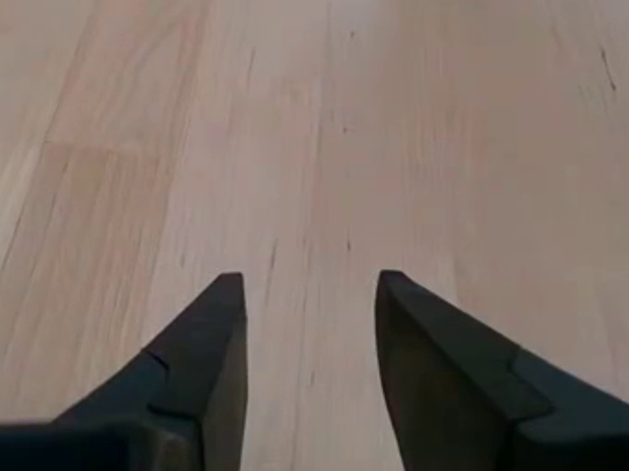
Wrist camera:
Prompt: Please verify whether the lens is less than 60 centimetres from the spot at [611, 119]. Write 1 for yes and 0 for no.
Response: 1

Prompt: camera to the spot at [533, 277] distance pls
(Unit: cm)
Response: 20.0 centimetres

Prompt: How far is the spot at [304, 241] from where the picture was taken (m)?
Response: 0.195 metres

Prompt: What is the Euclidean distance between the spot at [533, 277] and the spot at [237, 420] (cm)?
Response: 14.2 centimetres

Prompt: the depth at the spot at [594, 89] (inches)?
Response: 9.5 inches

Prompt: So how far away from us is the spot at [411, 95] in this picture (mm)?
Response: 228 millimetres

